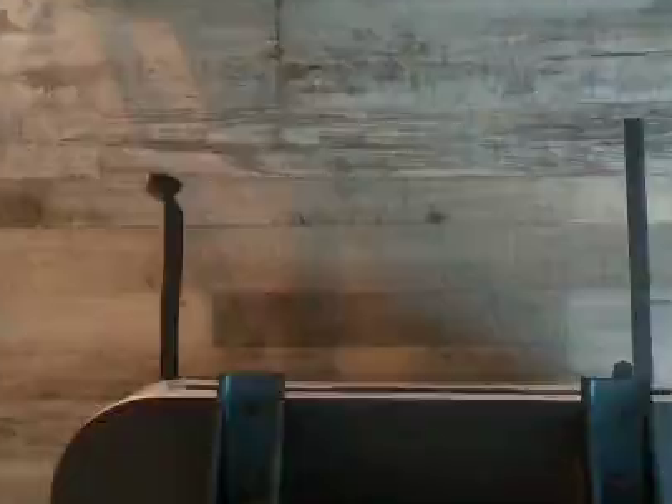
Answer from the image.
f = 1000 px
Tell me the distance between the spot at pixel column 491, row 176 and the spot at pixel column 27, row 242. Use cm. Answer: 46.8 cm.
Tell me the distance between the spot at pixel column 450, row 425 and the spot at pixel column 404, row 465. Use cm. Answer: 4.1 cm.
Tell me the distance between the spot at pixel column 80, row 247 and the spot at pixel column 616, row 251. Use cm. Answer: 53.3 cm.
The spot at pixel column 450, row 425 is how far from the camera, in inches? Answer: 26.1 in.
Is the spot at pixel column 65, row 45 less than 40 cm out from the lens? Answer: No.
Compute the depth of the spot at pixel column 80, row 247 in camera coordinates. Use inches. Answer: 39.6 in.
